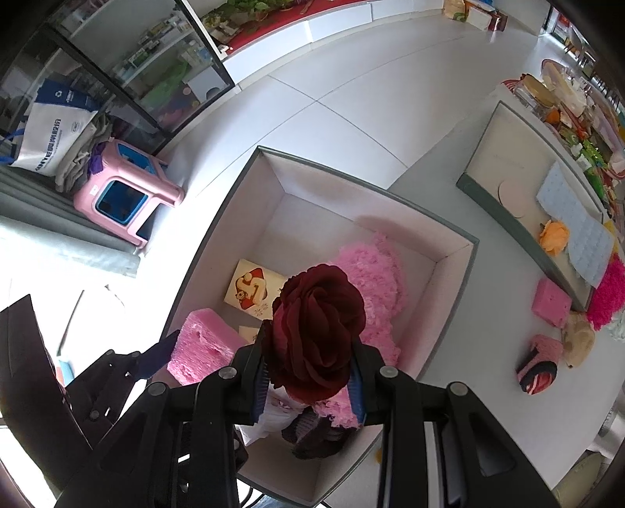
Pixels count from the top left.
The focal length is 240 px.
### If I drew a straight line from pixel column 407, row 147 to pixel column 287, row 117, how long would it be? In mm, please. Just the number.
525

### Can you tell how far pixel column 219, row 69 is from the camera? In mm, please. Just the number.
798

### What is the Euclidean distance between pixel column 219, row 69 and pixel column 330, row 245? In mm, please. Just the number.
1156

### How far away from the viewer does pixel column 407, row 147 sit? In mm, please. Just the number.
785

### Which is closer to the camera if you compare pixel column 348, row 68 and pixel column 330, row 245?
pixel column 330, row 245

